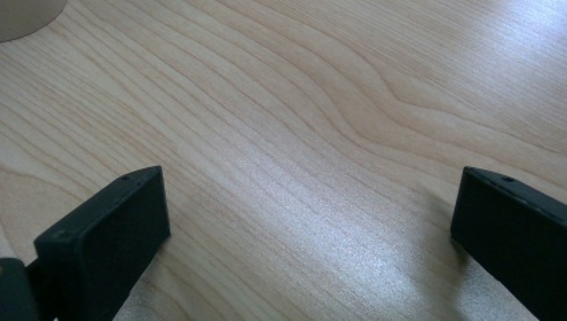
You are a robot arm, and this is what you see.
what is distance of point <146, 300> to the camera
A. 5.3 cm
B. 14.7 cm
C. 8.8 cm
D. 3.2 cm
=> C
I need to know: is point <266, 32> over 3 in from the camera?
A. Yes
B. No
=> A
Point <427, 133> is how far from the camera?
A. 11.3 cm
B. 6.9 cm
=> A
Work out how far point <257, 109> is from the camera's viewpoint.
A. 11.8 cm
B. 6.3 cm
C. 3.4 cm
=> A
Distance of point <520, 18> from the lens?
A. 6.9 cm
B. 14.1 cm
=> B
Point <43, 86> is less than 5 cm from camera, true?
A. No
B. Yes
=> A
